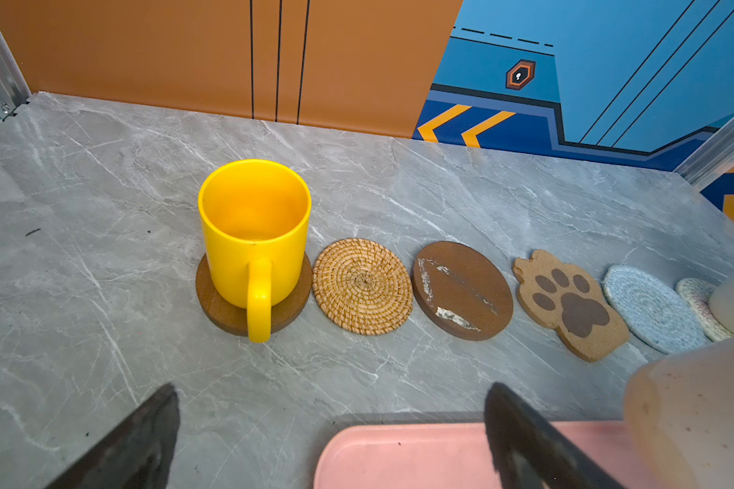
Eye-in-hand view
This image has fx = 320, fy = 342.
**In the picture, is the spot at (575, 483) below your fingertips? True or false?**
True

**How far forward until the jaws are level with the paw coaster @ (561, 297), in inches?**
8.6 in

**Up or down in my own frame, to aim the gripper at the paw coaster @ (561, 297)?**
Down

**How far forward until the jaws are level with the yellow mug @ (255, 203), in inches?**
7.7 in

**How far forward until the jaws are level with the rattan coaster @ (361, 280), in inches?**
8.2 in

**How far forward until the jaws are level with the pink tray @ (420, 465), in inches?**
2.8 in

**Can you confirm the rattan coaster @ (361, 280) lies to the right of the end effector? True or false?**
True

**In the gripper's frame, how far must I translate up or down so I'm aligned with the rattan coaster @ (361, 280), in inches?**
Down by 4.3 in

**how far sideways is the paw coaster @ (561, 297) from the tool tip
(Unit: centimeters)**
Right by 26.2 cm

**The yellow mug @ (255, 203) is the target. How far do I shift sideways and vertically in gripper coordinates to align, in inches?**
Left by 2.6 in, down by 0.9 in

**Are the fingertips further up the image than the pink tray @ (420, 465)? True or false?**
True

